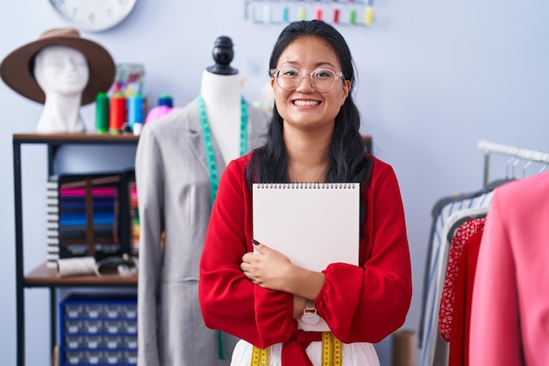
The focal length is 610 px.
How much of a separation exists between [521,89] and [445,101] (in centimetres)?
33

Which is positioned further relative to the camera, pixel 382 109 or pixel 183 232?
pixel 382 109

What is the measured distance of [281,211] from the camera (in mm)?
1145

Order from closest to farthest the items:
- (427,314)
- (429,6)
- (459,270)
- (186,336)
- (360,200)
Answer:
(360,200) < (459,270) < (186,336) < (427,314) < (429,6)

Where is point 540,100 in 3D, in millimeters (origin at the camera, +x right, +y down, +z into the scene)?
(1119, -347, 2561)

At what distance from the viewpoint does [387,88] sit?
2486mm

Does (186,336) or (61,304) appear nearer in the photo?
(186,336)

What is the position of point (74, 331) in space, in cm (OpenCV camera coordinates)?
(-72, 53, 219)

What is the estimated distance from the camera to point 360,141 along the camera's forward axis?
1.25m

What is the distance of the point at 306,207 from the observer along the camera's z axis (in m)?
1.15

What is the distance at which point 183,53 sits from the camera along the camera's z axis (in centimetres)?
243

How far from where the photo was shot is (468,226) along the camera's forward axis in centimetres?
149

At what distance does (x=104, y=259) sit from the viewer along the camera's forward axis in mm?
2123

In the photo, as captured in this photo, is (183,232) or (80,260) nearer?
(183,232)

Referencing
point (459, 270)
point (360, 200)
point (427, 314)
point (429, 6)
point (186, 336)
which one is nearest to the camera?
point (360, 200)

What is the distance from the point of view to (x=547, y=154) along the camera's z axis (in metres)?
1.48

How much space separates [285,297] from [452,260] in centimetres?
59

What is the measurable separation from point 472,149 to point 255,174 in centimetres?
159

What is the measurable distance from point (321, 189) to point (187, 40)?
58.1 inches

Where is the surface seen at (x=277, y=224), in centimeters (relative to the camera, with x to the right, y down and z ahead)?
(1, 8, 115)

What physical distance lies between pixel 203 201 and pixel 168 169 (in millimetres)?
133

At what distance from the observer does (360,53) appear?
8.08 ft

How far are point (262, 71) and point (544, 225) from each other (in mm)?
1685
